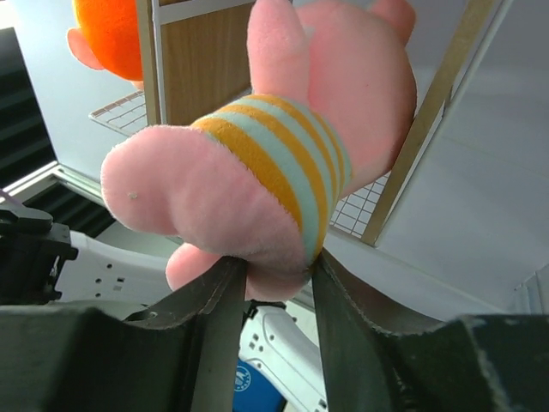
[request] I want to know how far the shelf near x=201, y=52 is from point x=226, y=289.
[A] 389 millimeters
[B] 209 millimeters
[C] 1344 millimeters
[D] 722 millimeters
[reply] B
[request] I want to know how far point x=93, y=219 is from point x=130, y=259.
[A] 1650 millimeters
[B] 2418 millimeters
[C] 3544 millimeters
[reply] B
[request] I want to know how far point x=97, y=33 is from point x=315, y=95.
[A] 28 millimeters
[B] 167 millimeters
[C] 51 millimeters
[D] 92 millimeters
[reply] B
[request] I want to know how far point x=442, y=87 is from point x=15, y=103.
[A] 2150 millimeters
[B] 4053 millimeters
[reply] A
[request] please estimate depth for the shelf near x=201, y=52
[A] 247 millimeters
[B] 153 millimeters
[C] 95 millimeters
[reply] A
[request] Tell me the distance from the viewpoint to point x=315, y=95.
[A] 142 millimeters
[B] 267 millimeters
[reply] A
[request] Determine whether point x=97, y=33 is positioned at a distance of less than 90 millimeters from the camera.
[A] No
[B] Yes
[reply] A
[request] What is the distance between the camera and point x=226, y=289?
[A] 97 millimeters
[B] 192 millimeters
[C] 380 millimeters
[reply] A
